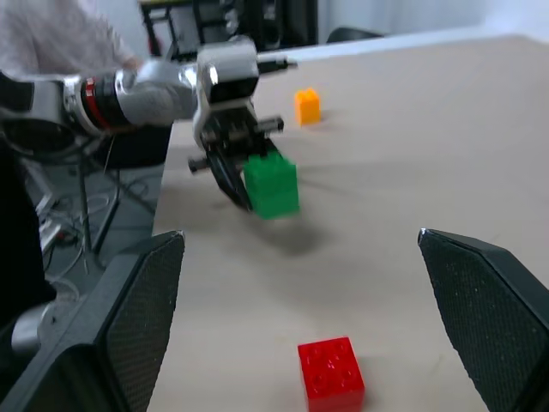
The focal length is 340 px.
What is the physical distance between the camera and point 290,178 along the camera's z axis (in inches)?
10.93

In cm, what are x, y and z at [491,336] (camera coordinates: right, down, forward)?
(4.6, 2.7, 7.0)

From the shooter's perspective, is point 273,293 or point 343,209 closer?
point 273,293

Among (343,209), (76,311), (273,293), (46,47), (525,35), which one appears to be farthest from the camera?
(46,47)

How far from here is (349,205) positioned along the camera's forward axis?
0.345 metres

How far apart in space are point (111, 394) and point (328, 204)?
30.5 cm

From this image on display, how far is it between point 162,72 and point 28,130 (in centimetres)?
15.4

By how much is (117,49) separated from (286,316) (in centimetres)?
126.6

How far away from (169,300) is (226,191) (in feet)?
0.682

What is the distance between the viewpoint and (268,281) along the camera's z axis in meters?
0.281

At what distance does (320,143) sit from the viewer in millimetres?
451

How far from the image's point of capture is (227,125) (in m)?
0.313

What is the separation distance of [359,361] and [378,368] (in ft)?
0.040

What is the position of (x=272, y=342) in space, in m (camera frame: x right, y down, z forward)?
(0.001, 0.096, 0.237)

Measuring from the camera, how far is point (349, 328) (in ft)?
0.787

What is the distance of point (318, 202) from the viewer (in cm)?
35.4

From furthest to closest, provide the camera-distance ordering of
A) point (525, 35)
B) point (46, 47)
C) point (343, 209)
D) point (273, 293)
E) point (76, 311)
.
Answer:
point (46, 47) → point (525, 35) → point (343, 209) → point (273, 293) → point (76, 311)

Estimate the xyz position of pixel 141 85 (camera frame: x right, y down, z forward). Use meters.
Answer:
(-0.133, -0.124, 0.350)

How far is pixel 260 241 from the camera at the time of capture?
1.044 feet

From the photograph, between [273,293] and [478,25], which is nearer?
[273,293]

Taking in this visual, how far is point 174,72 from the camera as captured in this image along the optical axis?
0.358m

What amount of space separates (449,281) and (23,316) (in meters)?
0.468

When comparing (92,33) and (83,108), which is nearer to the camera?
(83,108)
